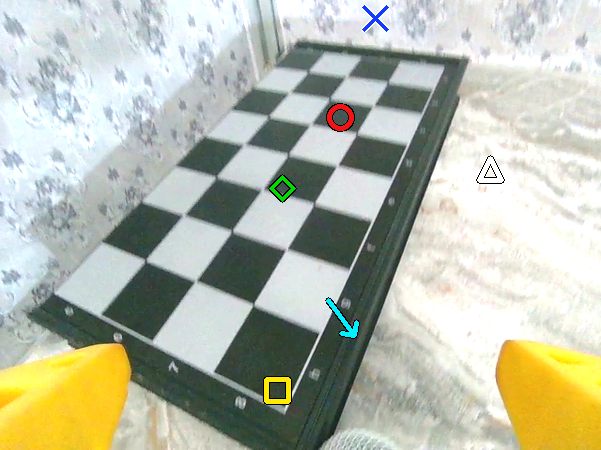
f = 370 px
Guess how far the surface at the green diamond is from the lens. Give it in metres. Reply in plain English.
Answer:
Close to 0.261 meters.
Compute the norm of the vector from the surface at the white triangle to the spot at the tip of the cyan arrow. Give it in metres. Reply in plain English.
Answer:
Best guess: 0.203 meters.
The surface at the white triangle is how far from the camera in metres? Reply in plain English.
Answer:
Looks like 0.306 meters.
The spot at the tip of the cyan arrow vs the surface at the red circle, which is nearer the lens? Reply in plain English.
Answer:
It's the spot at the tip of the cyan arrow.
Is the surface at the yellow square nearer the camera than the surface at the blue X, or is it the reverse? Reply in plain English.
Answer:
Pretty sure it's the surface at the yellow square.
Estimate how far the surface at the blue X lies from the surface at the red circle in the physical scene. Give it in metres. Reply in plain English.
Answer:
It's about 0.229 meters.
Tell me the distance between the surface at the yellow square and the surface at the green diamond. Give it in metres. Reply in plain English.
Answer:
~0.137 meters
